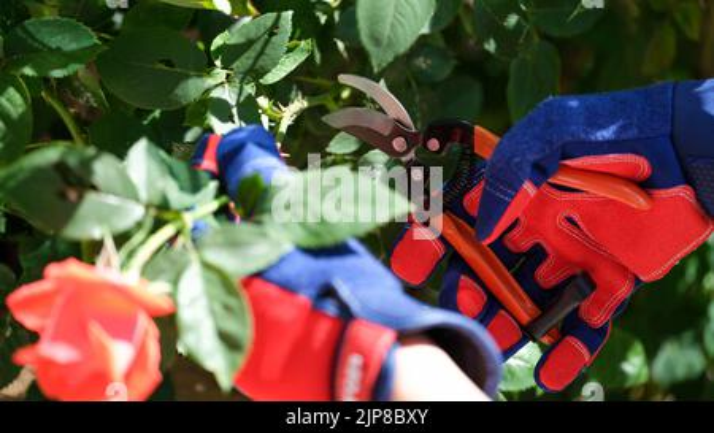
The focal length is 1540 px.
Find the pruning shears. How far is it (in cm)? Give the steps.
Location: (452, 227)
Edges: (338, 78), (589, 294)
Size in the image = √((589 - 338)² + (294 - 78)²) = 331 px
Real size ≈ 20.5 cm
Distance from the camera = focal length × real size / size in the image = 1540 × 20.5 / 331 = 95.4 cm
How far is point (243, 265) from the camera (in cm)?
72.4
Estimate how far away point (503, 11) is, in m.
1.12
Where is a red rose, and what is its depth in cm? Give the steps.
Location: (91, 333)
Edges: (16, 291), (161, 375)
Size in the image = √((161 - 16)² + (375 - 291)²) = 168 px
Real size ≈ 7.6 cm
Distance from the camera = focal length × real size / size in the image = 1540 × 7.6 / 168 = 69.7 cm
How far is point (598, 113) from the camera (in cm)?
92.5
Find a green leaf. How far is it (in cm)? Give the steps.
Location: (329, 206)
Edges: (262, 210), (408, 202)
Size in the image = √((408 - 262)² + (210 - 202)²) = 146 px
Real size ≈ 7.1 cm
Distance from the camera = focal length × real size / size in the image = 1540 × 7.1 / 146 = 74.9 cm
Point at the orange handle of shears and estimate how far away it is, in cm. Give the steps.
Location: (578, 176)
Edges: (475, 140), (651, 203)
Size in the image = √((651 - 475)² + (203 - 140)²) = 187 px
Real size ≈ 11.2 cm
Distance from the camera = focal length × real size / size in the image = 1540 × 11.2 / 187 = 92.2 cm
